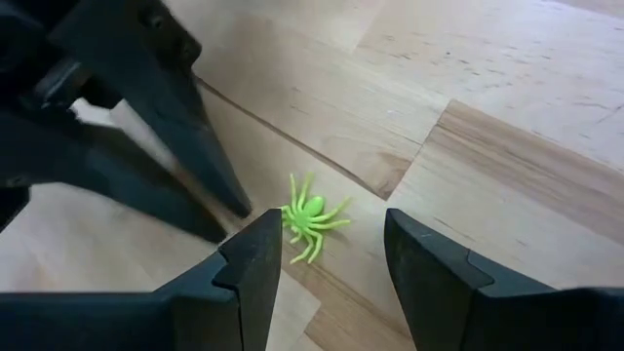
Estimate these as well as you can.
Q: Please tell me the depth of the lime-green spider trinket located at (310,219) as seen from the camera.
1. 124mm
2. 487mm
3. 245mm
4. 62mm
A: 1. 124mm
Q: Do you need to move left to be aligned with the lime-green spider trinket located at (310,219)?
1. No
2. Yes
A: 2. Yes
